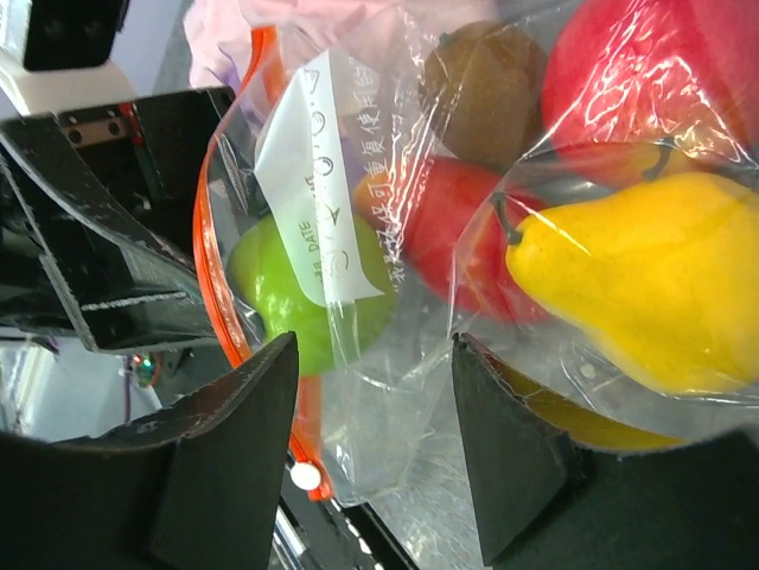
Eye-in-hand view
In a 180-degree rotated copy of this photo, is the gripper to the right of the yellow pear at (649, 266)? yes
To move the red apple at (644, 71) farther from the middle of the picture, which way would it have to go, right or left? right
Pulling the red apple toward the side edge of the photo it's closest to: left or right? right
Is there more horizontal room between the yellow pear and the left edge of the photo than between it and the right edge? yes
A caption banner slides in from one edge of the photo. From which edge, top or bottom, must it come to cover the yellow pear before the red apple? bottom
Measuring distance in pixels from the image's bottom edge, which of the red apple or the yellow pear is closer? the yellow pear
